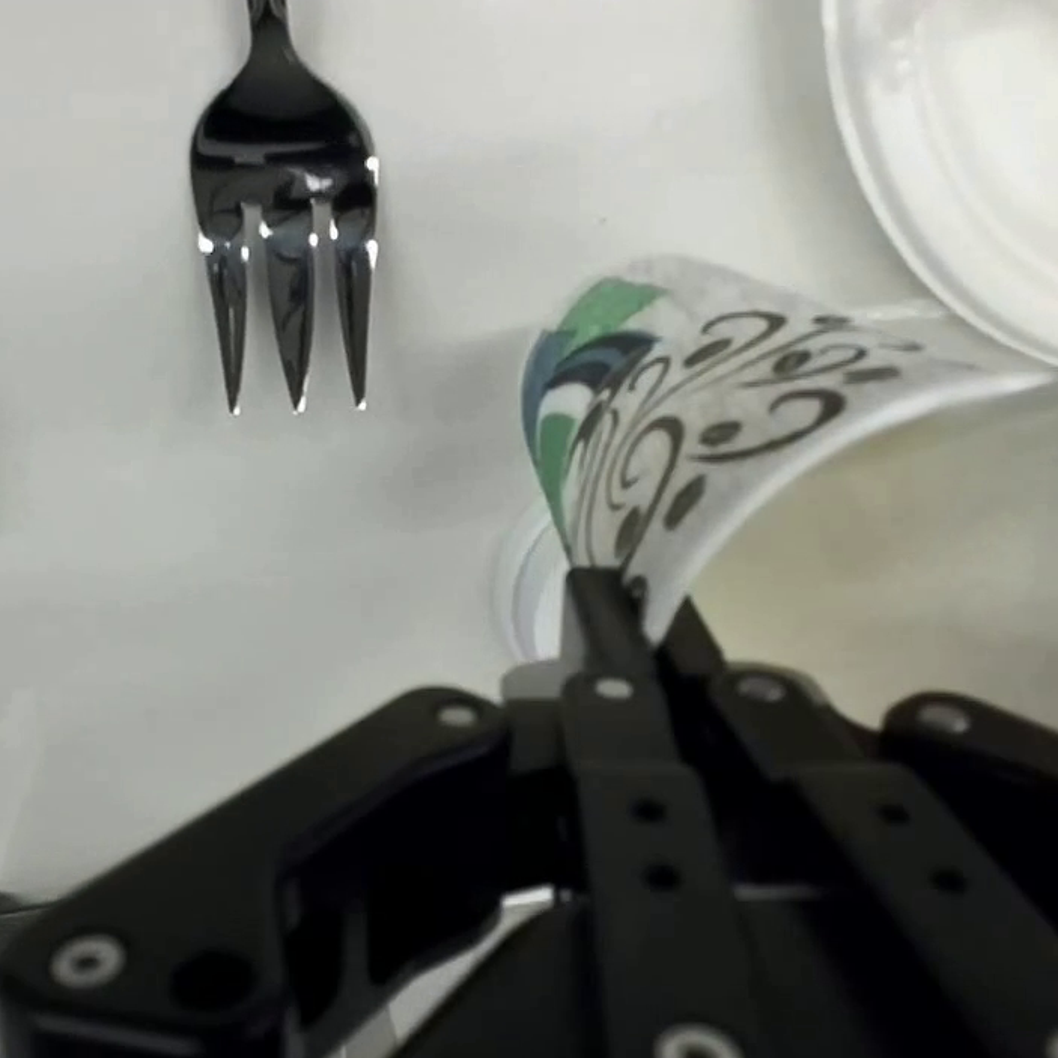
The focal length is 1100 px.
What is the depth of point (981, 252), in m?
0.26
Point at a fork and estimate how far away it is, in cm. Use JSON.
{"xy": [285, 155], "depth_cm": 24.7}
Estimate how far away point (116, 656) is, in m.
0.32
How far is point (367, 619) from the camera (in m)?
0.32
